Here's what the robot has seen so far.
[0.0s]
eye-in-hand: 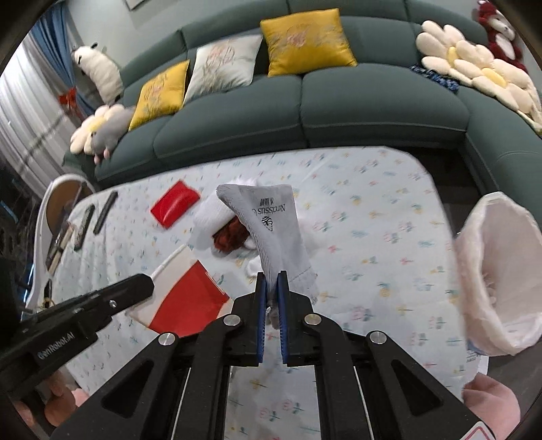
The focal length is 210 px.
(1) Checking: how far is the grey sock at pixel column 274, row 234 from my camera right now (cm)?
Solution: Maybe 13 cm.
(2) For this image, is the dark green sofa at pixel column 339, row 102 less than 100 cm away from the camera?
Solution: yep
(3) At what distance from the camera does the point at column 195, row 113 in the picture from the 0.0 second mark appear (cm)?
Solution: The point at column 195, row 113 in the picture from the 0.0 second mark sits about 81 cm away.
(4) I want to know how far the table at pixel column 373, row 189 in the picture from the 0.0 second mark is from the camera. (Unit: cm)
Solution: It's 30 cm away.
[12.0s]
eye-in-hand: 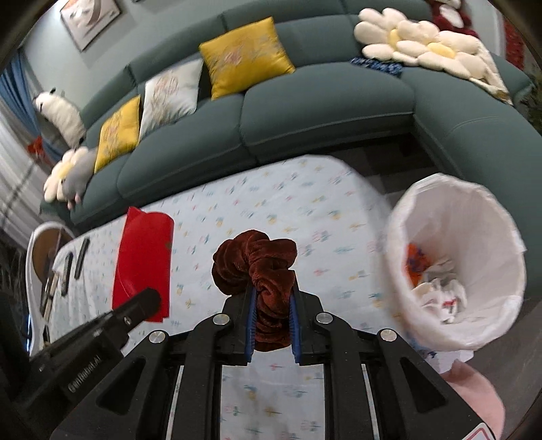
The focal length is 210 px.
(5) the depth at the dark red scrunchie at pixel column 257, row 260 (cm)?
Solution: Close to 11 cm.
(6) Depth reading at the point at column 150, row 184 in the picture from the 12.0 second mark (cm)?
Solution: About 82 cm from the camera.
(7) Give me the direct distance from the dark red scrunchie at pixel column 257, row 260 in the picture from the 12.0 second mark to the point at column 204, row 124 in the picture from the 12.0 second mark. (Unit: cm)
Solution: roughly 84 cm
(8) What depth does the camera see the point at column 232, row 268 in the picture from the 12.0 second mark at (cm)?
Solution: Around 12 cm.
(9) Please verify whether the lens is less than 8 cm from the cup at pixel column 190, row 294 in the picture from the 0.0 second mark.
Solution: nope
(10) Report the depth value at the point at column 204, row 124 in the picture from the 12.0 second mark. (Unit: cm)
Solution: The depth is 76 cm.
